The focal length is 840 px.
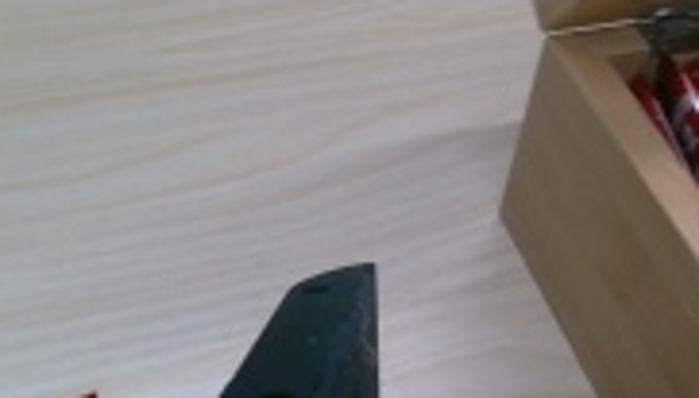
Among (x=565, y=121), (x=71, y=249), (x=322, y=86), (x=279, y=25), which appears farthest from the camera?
(x=279, y=25)

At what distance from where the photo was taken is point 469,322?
9.97 inches

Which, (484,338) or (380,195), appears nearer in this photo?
(484,338)

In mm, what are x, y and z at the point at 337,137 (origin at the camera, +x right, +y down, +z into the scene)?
(-3, -21, 305)

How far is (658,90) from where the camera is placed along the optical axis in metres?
0.227

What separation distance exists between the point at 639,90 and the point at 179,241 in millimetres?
145

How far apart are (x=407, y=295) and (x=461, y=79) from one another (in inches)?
4.19

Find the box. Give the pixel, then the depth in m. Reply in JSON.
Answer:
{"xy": [635, 276], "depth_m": 0.205}

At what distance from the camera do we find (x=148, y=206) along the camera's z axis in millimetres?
281

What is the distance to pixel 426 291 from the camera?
10.26 inches

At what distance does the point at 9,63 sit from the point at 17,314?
109 millimetres

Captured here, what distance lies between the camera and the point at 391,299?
0.259m

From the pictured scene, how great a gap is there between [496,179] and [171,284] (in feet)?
0.373

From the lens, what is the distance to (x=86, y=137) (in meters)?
0.301

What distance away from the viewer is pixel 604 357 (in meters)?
0.228

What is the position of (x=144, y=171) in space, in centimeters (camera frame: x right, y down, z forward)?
(-6.5, -0.8, 29.1)

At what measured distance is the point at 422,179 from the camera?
0.292m

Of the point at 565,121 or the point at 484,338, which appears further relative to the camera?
the point at 484,338
